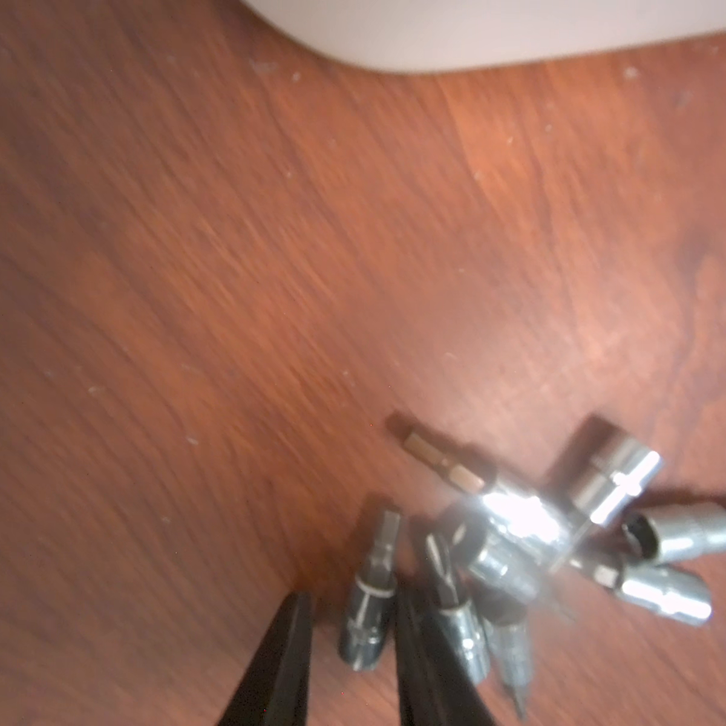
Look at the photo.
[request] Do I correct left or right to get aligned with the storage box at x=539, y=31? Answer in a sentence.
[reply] That's right.
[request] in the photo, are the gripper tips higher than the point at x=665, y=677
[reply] Yes.
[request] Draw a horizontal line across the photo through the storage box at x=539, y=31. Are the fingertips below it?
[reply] Yes.
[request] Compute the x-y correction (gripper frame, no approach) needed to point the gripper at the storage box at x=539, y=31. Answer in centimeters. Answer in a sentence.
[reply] It's 3 cm right and 10 cm up.
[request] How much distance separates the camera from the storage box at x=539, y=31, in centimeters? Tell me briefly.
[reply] 7 cm.
